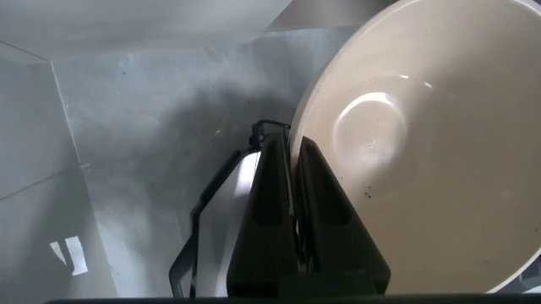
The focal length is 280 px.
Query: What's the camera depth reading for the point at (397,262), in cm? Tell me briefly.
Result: 15.1 centimeters.
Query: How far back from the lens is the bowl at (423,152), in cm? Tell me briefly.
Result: It's roughly 16.5 centimeters from the lens.
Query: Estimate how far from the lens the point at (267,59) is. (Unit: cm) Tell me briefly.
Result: Looks like 70.5 centimeters.
